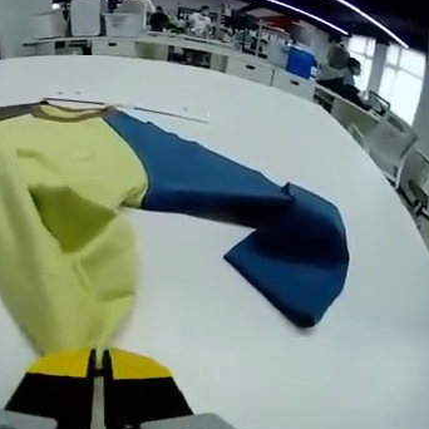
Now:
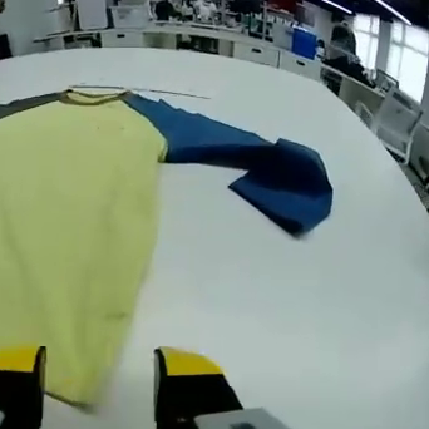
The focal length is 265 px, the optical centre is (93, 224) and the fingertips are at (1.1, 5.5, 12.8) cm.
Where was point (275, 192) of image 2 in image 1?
[282, 263]
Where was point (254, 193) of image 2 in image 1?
[256, 268]
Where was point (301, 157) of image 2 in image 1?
[319, 216]
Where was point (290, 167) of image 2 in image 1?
[304, 229]
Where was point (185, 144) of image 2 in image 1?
[172, 180]
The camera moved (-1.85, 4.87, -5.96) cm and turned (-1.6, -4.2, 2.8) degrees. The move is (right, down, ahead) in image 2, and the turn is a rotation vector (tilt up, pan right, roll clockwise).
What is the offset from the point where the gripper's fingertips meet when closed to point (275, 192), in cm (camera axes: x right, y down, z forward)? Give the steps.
Same point in image 1: (282, 263)
Lens distortion: too large to triangulate
Depth by eye ≈ 21.6 cm
Right of the camera ≈ 18.1 cm
Down from the camera ≈ -3.2 cm
Offset = (right, down, depth) - fingertips = (18.1, -3.2, 21.6) - (1.1, 5.5, 12.8) = (17.0, -8.7, 8.8) cm
Is that point where the fingertips would close? no
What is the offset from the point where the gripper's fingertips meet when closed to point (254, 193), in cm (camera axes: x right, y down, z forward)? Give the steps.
Same point in image 1: (256, 268)
Lens distortion: too large to triangulate
Depth by eye ≈ 21.6 cm
Right of the camera ≈ 15.2 cm
Down from the camera ≈ -2.9 cm
Offset = (right, down, depth) - fingertips = (15.2, -2.9, 21.6) - (1.1, 5.5, 12.8) = (14.1, -8.4, 8.8) cm
Is that point where the fingertips would close? no
